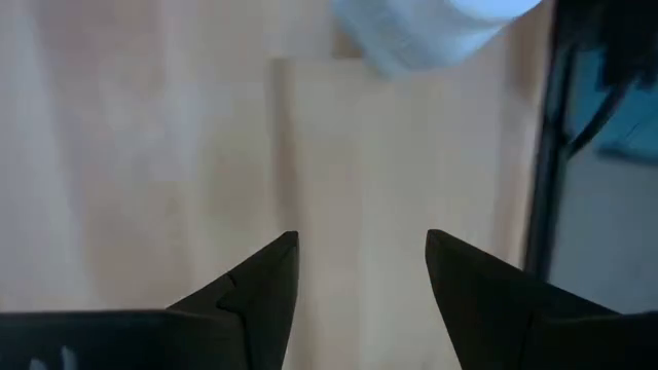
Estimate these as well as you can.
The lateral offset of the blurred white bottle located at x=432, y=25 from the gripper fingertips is 2 cm right.
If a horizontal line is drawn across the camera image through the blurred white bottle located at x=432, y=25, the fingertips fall below it.
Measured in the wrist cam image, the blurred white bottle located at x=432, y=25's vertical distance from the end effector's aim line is 7 cm up.
